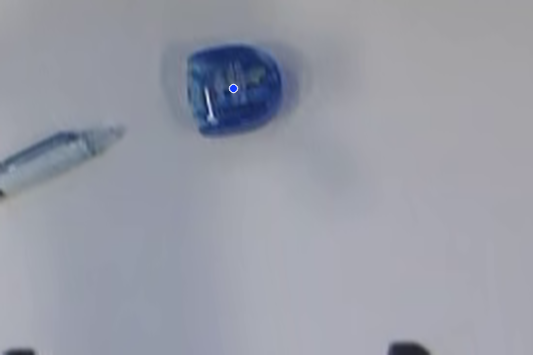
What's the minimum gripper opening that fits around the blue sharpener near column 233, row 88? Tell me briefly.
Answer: Maybe 4.1 centimeters.
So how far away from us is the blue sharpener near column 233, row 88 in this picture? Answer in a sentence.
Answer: I'd say 40.3 centimeters.
